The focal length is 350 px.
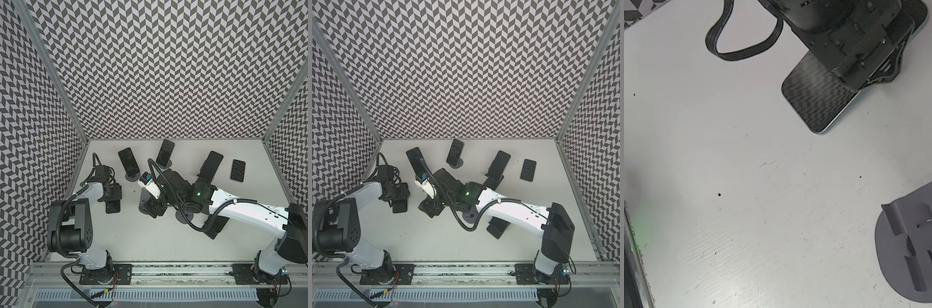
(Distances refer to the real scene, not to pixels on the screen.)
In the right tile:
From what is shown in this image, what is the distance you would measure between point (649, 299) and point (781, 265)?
13.2 centimetres

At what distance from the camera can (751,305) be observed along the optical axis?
316 millimetres

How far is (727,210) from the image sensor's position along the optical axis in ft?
1.15

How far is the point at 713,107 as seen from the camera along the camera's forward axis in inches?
15.48

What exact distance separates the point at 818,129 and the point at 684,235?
16.6cm

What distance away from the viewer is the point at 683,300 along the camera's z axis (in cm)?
33.2

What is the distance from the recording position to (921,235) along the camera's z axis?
9.27 inches

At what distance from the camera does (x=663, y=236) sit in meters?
0.36

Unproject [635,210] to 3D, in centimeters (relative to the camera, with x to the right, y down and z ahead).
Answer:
(-15.2, 5.7, 37.6)

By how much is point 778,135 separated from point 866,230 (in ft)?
0.40

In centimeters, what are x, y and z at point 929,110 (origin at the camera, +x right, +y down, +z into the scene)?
(14.4, -3.9, 33.5)

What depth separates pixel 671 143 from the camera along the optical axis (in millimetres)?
392

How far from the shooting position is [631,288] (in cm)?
34.2

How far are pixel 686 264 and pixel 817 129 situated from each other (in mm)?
177

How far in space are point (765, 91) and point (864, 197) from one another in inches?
5.88

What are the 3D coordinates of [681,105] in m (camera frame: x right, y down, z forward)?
(-0.111, -0.053, 0.405)

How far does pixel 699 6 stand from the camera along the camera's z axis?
449 mm

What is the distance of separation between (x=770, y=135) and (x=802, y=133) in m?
0.03
